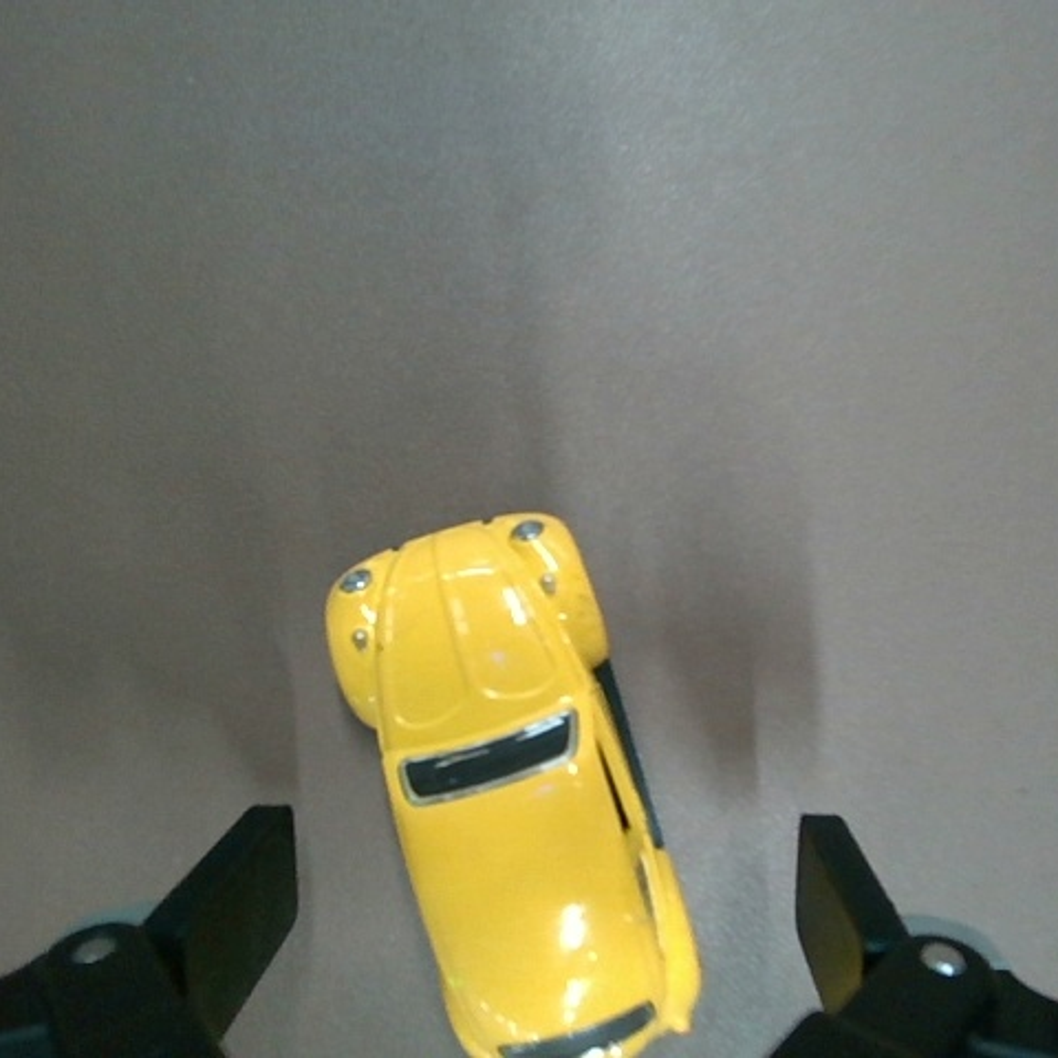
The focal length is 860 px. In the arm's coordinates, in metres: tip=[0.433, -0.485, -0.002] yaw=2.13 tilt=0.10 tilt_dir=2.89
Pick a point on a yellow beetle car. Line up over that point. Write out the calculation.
Yellow beetle car: at (510, 781)
Going straight down, the gripper lands at: (548, 861)
Offset right in the picture ≈ -0.006 m
Offset up in the picture ≈ 0.025 m
Picture right, in the arm's axes = (cos(yaw), sin(yaw)) = (cos(2.13), sin(2.13)) = (-0.531, 0.848)
Picture up, in the arm's axes = (-sin(yaw), cos(yaw)) = (-0.848, -0.531)
Move = offset right · picture right + offset up · picture up = -0.006 · (-0.531, 0.848) + 0.025 · (-0.848, -0.531) = (-0.018, -0.018) m
New position = tip + move = (0.433, -0.485) + (-0.018, -0.018) = (0.415, -0.503) m
Distance to move = √((-0.018)² + (-0.018)²) = 0.025 m
Lined up already (within 0.02 m)? 0.025 ≥ 0.02, so no
